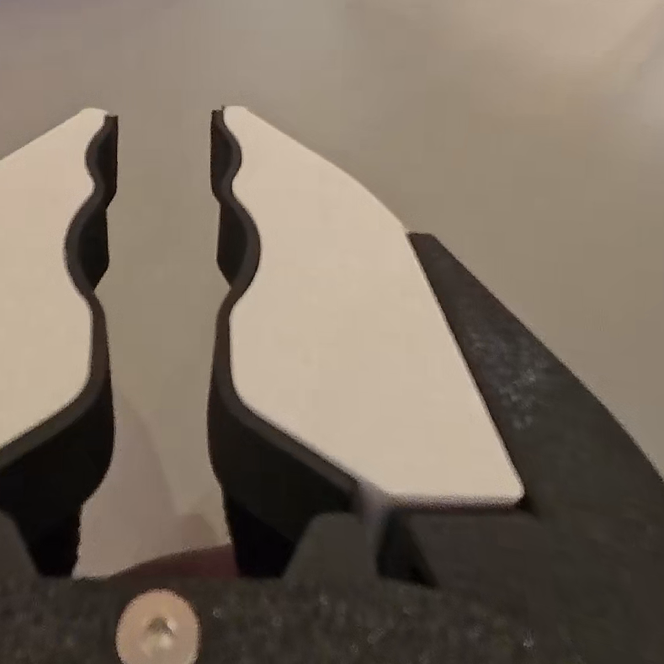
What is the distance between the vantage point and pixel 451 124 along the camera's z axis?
0.920 ft

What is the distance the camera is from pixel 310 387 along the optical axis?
0.254 feet

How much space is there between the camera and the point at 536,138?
27.8cm

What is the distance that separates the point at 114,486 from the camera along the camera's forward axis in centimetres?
18.7

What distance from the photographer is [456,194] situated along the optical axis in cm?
25.8

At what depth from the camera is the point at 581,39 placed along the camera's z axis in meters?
0.318

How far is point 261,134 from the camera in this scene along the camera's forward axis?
0.367ft

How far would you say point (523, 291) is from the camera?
235 millimetres
